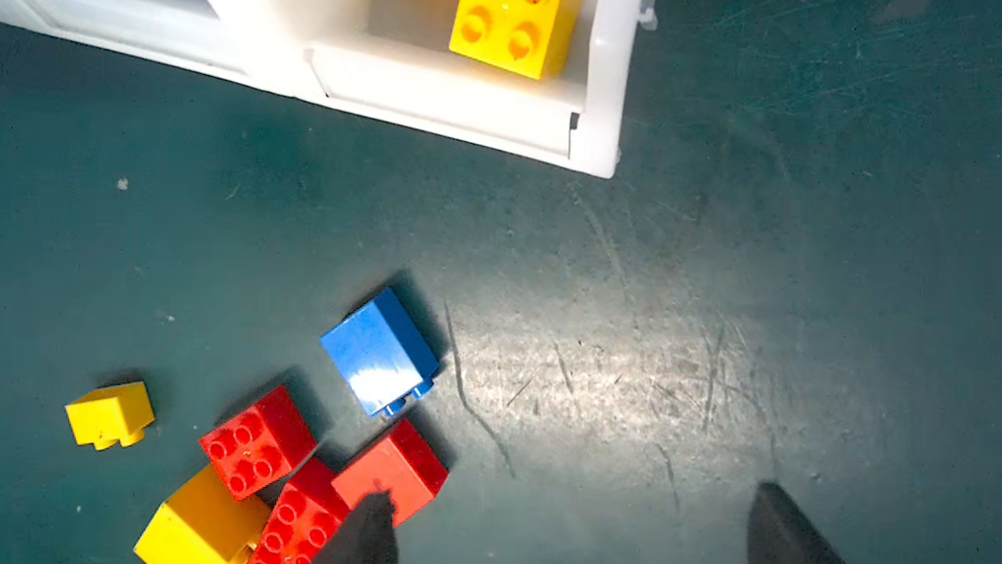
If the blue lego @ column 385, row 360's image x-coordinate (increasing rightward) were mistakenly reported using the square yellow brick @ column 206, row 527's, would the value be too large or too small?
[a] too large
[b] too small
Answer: [b] too small
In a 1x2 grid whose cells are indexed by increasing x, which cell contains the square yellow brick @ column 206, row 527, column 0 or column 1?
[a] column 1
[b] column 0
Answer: [b] column 0
